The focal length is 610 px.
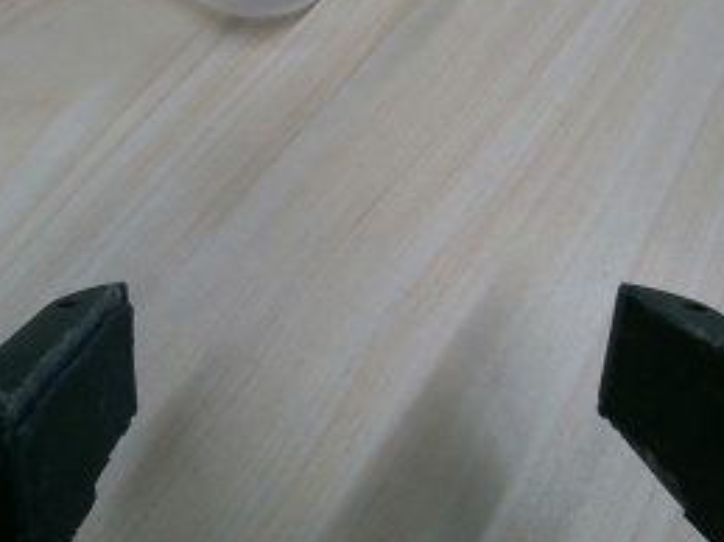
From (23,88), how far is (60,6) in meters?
0.027

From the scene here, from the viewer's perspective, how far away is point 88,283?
4.87 inches

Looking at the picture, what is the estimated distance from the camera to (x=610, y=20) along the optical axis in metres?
0.181

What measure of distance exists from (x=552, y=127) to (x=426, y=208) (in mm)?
44

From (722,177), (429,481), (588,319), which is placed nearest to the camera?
(429,481)

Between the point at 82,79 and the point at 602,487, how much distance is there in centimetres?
14.8

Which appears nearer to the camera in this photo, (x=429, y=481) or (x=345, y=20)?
(x=429, y=481)

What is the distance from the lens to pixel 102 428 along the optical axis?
78 millimetres

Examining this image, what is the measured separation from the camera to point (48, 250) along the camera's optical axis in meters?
0.125

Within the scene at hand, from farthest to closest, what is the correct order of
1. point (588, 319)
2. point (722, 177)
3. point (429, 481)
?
point (722, 177), point (588, 319), point (429, 481)

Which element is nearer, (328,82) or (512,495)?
(512,495)

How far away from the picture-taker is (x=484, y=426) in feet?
0.415

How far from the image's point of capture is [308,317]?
129 millimetres

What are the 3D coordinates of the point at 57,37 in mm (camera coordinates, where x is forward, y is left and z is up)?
(146, 76, 58)

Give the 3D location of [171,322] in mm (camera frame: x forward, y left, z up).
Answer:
(123, 40, -11)

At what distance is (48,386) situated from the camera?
2.58 inches

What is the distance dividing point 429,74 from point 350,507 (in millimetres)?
109

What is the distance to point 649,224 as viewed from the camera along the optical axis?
0.154 meters

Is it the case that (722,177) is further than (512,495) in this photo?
Yes

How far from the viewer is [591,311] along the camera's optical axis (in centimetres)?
14.1

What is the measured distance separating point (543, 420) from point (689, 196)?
0.241 ft

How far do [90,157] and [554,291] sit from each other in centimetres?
11.0

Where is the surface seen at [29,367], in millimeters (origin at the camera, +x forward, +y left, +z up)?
(65, 38, -11)
